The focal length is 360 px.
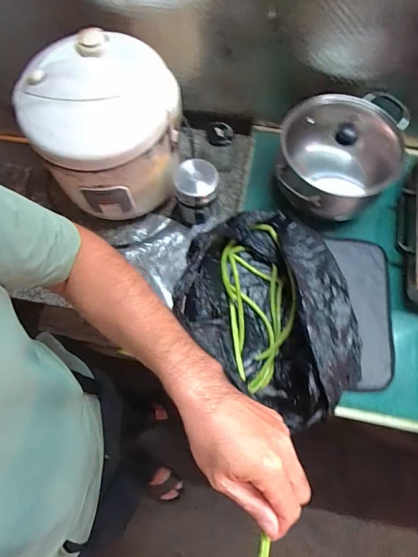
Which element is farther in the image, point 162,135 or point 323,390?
point 162,135

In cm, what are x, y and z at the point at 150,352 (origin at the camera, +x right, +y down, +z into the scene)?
(-5.7, 7.1, 34.3)

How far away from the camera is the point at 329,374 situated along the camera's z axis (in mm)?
523

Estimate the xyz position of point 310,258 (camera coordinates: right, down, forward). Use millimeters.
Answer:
(173, -33, 613)

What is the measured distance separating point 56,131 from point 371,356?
674 millimetres

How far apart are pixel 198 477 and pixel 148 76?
4.312ft

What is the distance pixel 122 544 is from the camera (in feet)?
4.17

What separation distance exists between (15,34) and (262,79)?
53.0 cm

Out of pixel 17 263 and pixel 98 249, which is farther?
pixel 98 249

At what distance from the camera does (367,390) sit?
0.61 meters

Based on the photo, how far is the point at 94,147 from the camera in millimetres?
567

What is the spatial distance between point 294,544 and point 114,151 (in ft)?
4.97

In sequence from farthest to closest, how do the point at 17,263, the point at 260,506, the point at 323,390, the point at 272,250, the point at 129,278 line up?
the point at 272,250 > the point at 323,390 > the point at 129,278 > the point at 17,263 > the point at 260,506

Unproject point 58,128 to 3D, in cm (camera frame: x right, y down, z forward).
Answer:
(-23.9, -23.8, 56.6)

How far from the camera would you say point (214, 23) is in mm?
667

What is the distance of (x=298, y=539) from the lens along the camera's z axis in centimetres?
134.0

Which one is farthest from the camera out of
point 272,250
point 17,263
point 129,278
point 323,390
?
point 272,250

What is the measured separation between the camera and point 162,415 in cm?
140.3

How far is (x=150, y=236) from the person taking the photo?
74.3 centimetres

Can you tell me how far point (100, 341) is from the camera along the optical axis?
867mm

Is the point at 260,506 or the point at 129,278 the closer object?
the point at 260,506

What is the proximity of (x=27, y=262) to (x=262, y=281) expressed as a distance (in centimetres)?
44.5

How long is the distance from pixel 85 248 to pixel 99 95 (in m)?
0.33
